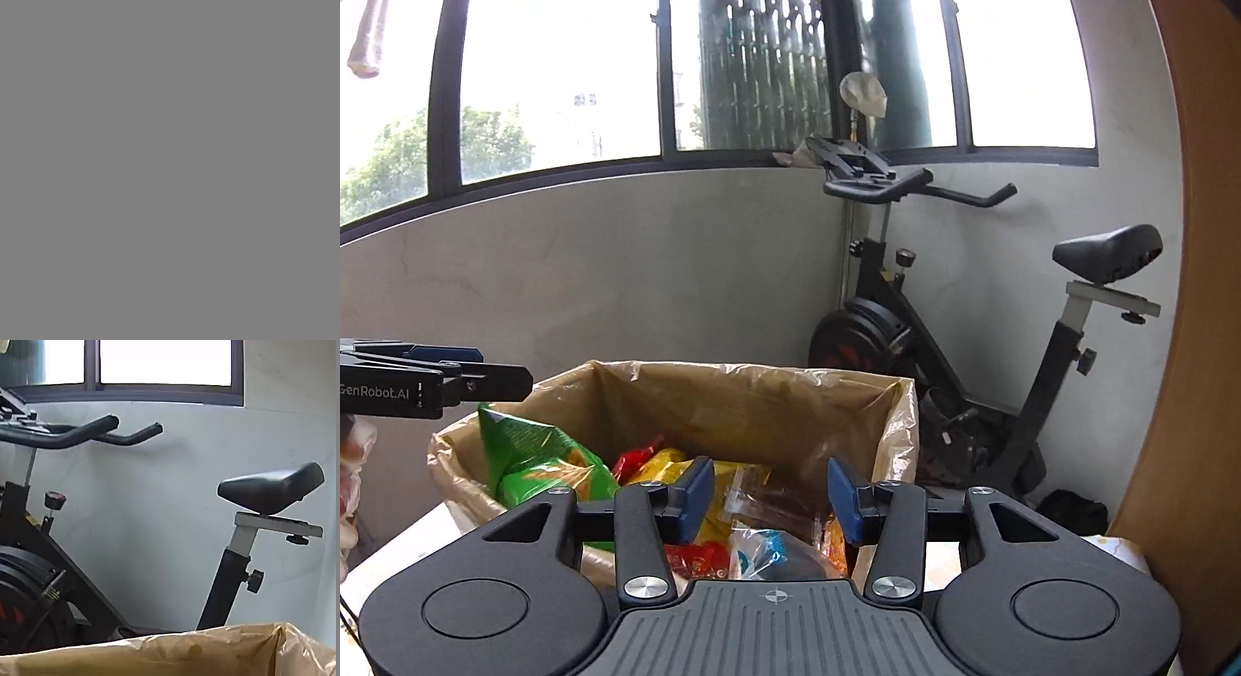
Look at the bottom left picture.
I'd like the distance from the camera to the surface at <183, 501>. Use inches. 52.0 in.
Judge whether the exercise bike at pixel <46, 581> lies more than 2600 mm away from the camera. Nope.
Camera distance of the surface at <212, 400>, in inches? 52.9 in.
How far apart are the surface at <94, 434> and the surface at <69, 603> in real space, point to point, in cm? 51.7 cm.
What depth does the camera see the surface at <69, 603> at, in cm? 116.3 cm.
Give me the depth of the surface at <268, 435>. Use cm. 124.4 cm.
